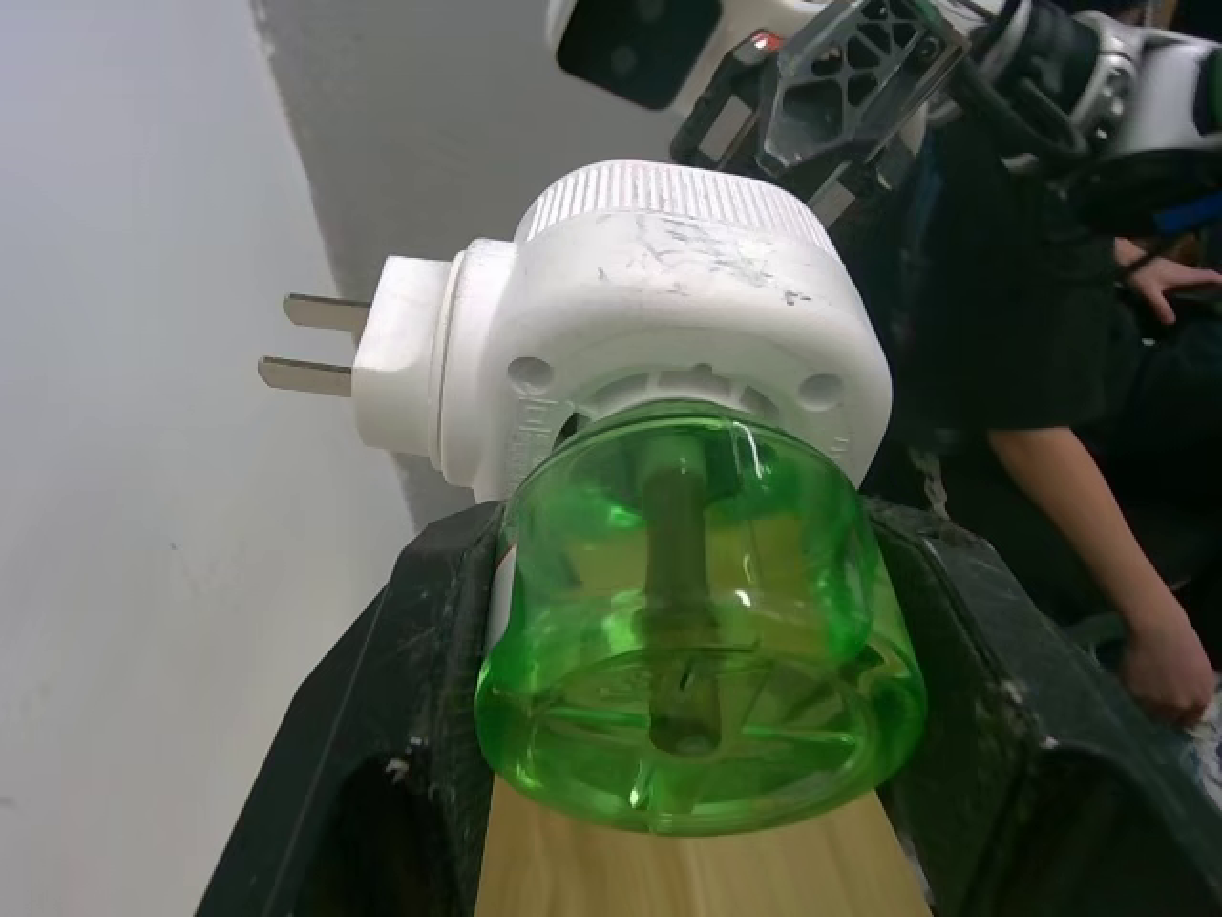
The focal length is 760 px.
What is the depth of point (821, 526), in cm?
7.3
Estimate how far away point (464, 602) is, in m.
0.07
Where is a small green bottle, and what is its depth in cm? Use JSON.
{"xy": [697, 669], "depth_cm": 6.5}
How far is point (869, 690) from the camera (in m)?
0.07
